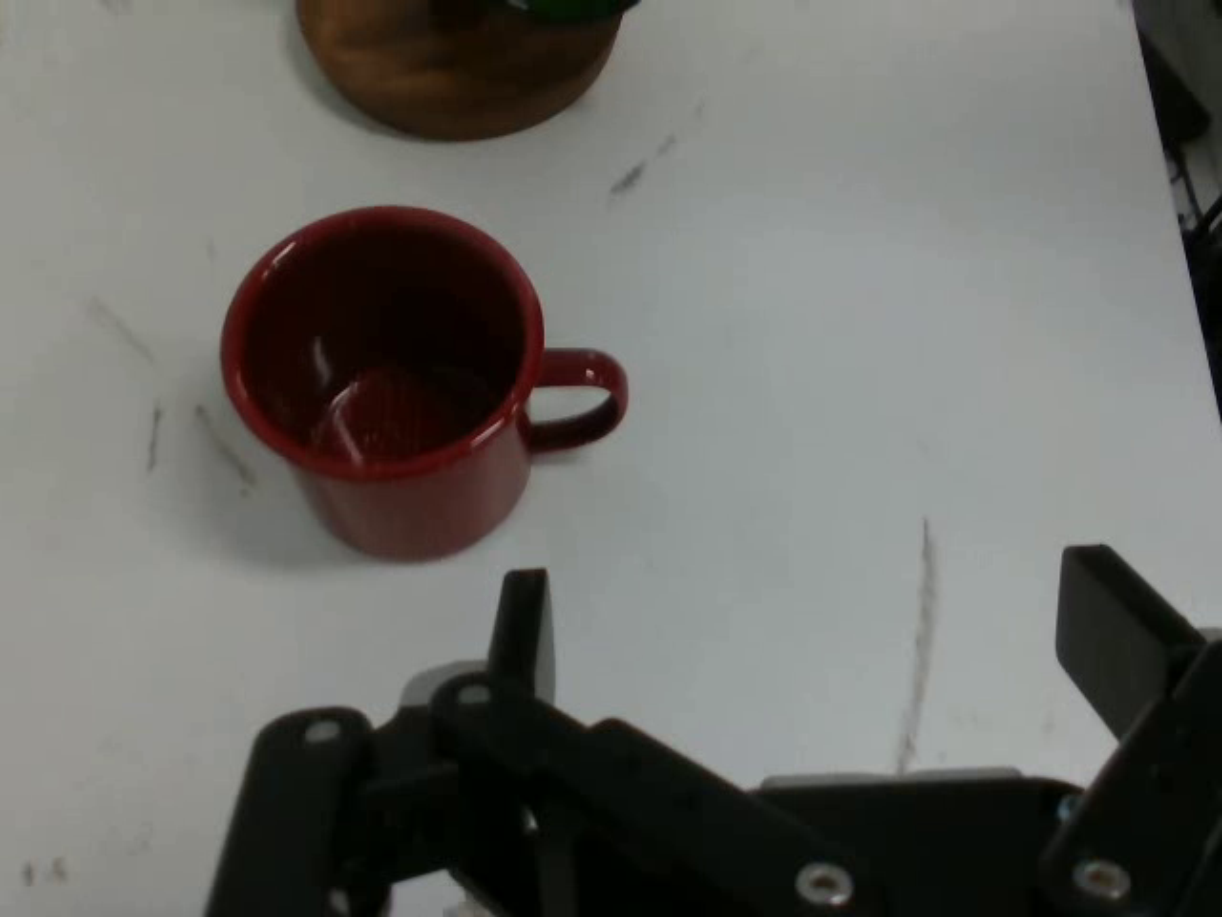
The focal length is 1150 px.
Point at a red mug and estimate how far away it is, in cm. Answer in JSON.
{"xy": [384, 358], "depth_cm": 45.5}
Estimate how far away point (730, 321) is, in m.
0.479
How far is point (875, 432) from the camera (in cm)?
46.1
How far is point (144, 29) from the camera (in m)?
0.531
